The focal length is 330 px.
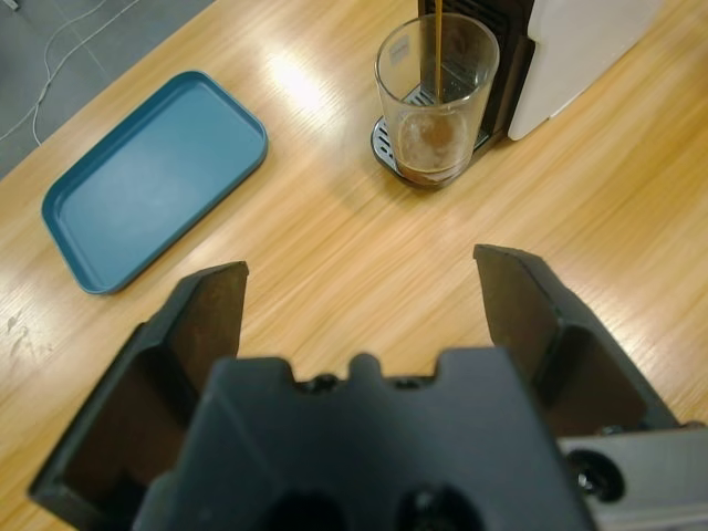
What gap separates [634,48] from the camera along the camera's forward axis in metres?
0.291

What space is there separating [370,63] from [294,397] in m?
0.381

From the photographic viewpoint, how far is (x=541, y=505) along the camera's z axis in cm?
3.9

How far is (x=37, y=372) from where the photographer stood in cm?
31.3

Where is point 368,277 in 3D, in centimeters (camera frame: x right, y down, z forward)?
(0.6, -0.8, 28.0)

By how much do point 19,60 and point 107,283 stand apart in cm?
268.5

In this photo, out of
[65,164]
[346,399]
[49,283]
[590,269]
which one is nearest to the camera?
[346,399]

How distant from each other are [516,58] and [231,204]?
262 millimetres

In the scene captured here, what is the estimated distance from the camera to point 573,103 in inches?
11.33

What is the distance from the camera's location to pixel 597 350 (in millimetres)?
71

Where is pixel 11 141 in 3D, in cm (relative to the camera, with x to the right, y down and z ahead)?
(-181.8, -75.8, 162.7)

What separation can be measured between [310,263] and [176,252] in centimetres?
13.9

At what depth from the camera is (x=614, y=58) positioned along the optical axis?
0.918 ft

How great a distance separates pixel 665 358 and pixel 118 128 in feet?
1.815

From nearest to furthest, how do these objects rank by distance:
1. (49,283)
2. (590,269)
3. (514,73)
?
(514,73) < (590,269) < (49,283)

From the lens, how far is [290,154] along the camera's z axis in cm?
32.8

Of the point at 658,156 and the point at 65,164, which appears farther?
the point at 65,164

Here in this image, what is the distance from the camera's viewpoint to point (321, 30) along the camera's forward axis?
0.364 meters

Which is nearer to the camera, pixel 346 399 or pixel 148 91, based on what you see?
pixel 346 399

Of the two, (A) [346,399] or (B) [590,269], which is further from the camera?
(B) [590,269]

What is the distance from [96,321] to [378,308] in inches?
10.83

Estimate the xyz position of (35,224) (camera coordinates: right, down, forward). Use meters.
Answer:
(-0.371, -0.072, 0.365)

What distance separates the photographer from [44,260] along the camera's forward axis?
349mm
